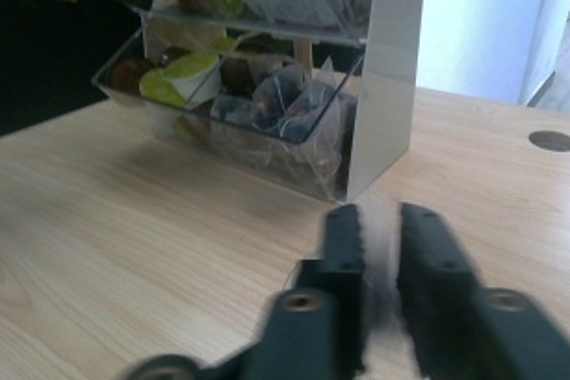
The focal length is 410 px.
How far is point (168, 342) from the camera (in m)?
0.239
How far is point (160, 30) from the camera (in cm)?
41.4
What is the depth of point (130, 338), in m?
0.241
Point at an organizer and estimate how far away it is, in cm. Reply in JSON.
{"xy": [323, 145], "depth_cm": 30.1}
